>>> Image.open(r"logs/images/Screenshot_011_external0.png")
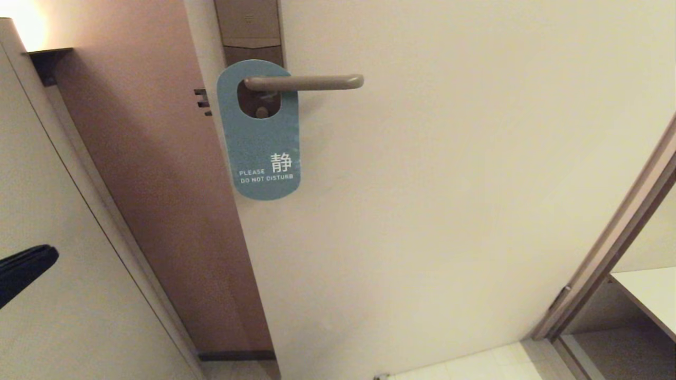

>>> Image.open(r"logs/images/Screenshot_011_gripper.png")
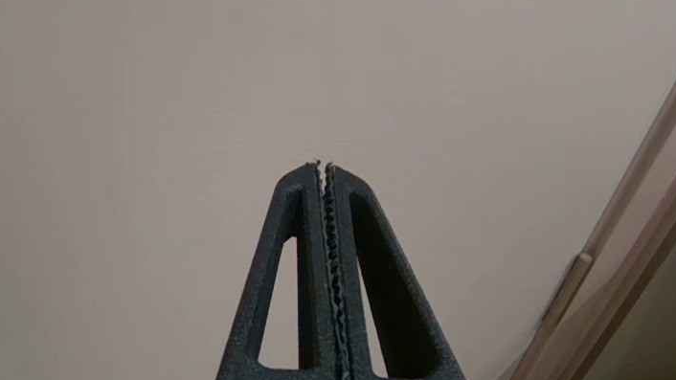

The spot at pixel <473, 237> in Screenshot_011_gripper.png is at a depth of 644 millimeters.
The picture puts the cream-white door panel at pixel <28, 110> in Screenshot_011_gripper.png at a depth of 453 millimeters.
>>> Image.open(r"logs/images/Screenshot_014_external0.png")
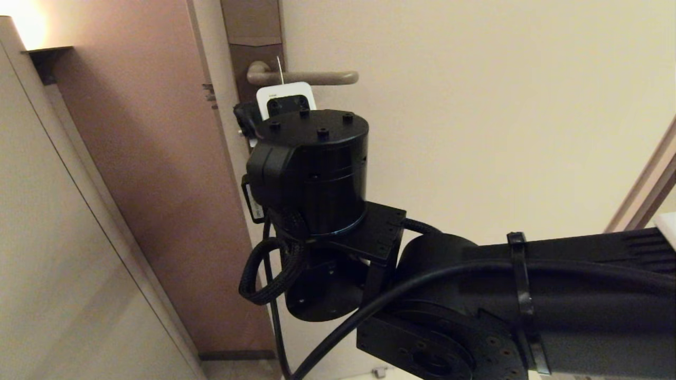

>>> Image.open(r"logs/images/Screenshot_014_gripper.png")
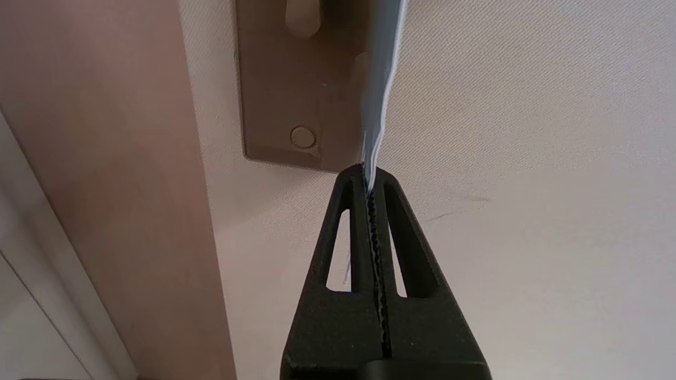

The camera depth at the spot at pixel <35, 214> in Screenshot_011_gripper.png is 512 millimeters.
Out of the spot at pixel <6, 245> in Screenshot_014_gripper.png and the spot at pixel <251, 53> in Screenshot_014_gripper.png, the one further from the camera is the spot at pixel <6, 245> in Screenshot_014_gripper.png.
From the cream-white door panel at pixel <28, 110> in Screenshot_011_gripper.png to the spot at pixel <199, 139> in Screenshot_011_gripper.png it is 133 millimeters.
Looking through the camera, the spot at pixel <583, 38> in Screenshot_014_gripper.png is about 156 millimeters away.
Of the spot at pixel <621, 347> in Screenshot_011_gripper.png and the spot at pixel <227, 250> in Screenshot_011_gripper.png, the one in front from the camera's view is the spot at pixel <227, 250> in Screenshot_011_gripper.png.
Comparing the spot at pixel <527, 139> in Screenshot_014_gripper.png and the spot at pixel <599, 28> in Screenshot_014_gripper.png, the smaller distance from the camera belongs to the spot at pixel <599, 28> in Screenshot_014_gripper.png.
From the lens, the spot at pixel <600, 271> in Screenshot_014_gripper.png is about 225 millimeters away.
